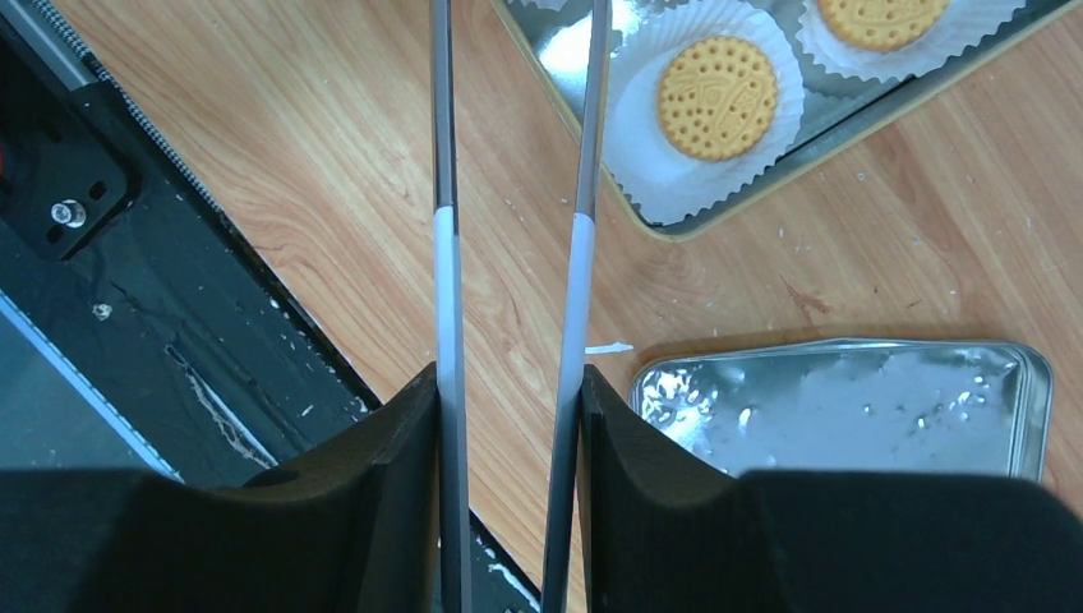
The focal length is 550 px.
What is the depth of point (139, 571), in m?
0.036
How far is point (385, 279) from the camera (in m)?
0.273
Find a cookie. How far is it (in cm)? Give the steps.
Location: (719, 83)
Endpoints: (717, 36), (717, 160)
Span in the image = 160 - 36 = 124 px
Actual span: about 4.8 cm
Distance = focal length * actual span / span in the image = 550 * 4.8 / 124 = 21.3 cm
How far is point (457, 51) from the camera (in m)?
0.244
